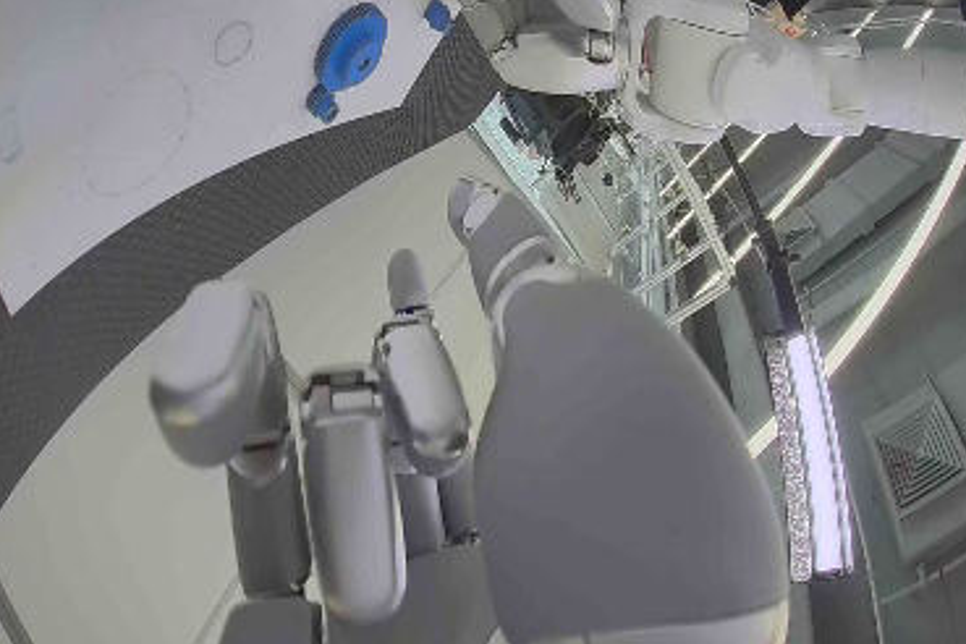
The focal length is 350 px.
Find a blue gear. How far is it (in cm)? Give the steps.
Location: (349, 51)
Edge pixels: (329, 87), (377, 8)
Span in the image = sqrt((377 - 329)**2 + (87 - 8)**2) = 92 px
True span ~ 5.9 cm
Distance = focal length * true span / span in the image = 350 * 5.9 / 92 = 22.4 cm
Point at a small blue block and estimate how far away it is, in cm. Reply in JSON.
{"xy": [438, 17], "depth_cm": 27.2}
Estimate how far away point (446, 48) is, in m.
0.38
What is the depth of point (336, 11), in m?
0.19
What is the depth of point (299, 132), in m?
0.26
